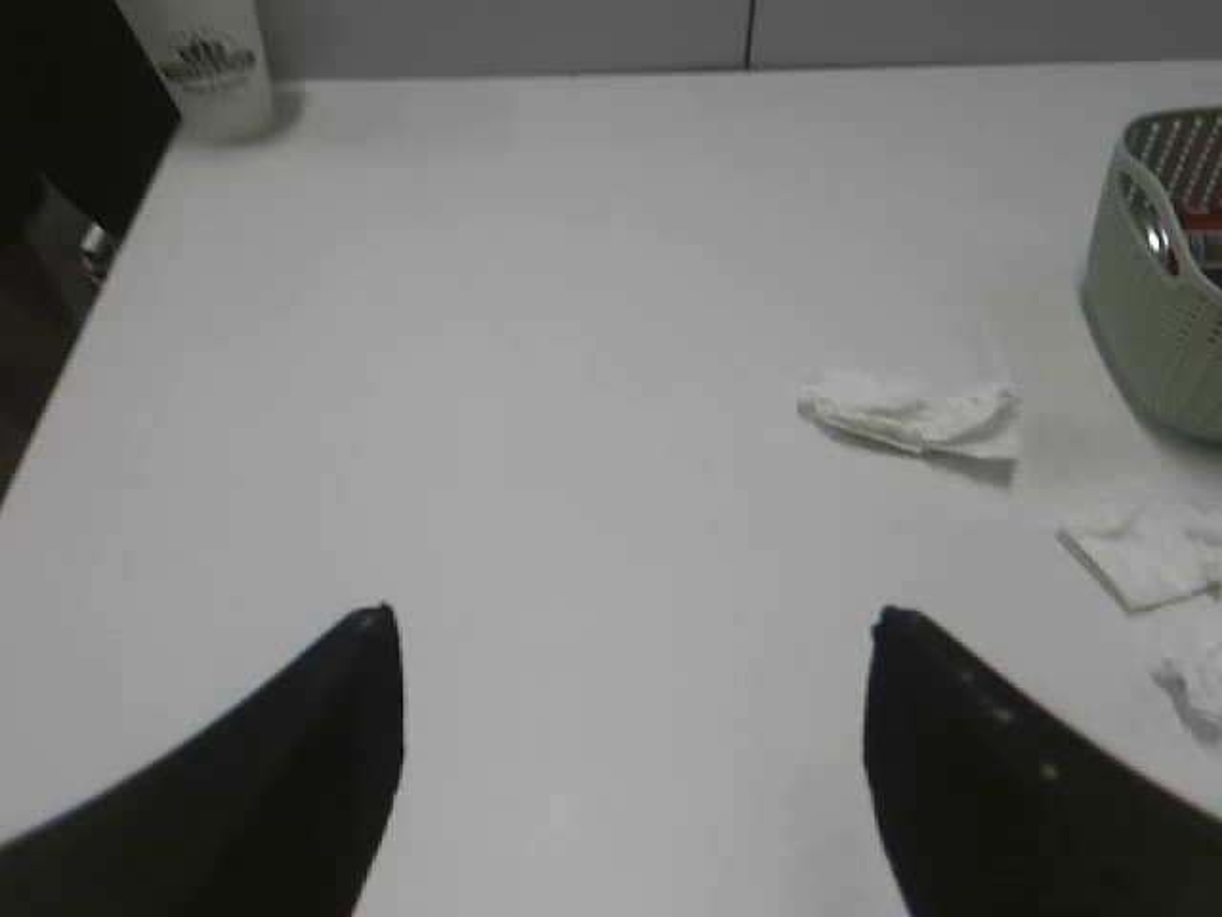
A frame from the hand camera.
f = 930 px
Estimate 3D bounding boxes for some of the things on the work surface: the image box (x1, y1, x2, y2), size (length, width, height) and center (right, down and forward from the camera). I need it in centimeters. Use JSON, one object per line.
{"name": "white cloth", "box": [798, 371, 1020, 460], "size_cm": [10.1, 4.4, 2.5], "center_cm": [14.4, -2.3, 45.6]}

